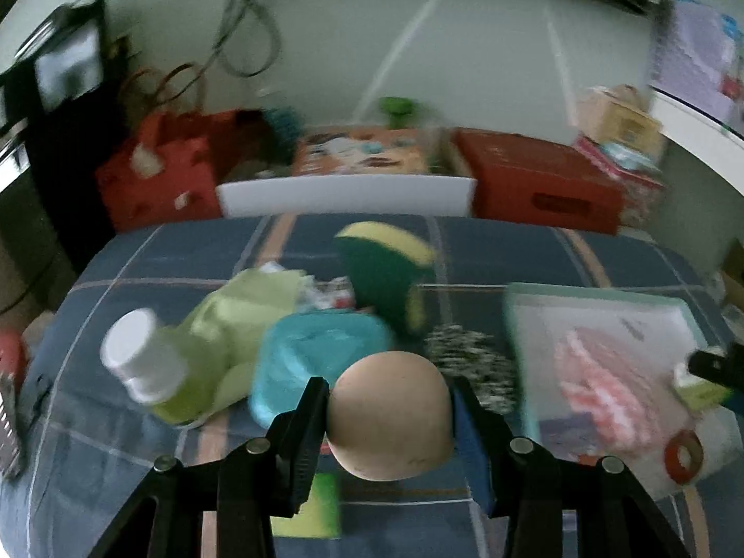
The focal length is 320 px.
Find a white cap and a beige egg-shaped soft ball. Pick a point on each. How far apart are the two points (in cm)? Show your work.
White cap: pixel (136, 354), depth ≈ 15.9 cm
Beige egg-shaped soft ball: pixel (388, 412), depth ≈ 9.9 cm
Difference across the image ≈ 16.1 cm
Depth difference = 15.9 - 9.9 = 6.0 cm
Straight-line distance = √(difference across the image² + depth difference²) = √(16.1² + 6.0²) = 17.2 cm
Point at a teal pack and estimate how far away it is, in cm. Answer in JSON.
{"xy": [304, 346], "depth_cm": 18.6}
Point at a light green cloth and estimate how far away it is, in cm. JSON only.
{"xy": [232, 318], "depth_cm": 28.6}
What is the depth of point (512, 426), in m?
0.235
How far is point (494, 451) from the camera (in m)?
0.072
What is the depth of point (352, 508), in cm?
19.2
